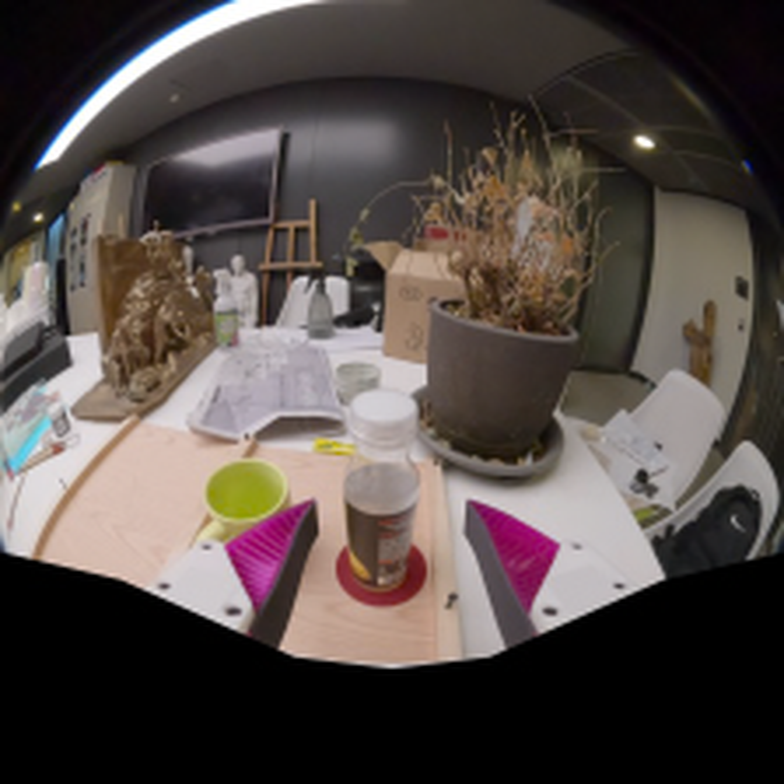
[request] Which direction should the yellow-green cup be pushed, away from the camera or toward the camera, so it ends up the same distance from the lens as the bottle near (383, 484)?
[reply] toward the camera
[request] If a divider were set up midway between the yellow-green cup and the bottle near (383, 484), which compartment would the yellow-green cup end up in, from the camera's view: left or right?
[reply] left
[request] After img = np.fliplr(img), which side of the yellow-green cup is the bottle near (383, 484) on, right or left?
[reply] left
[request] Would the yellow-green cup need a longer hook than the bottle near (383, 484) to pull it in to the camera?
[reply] yes
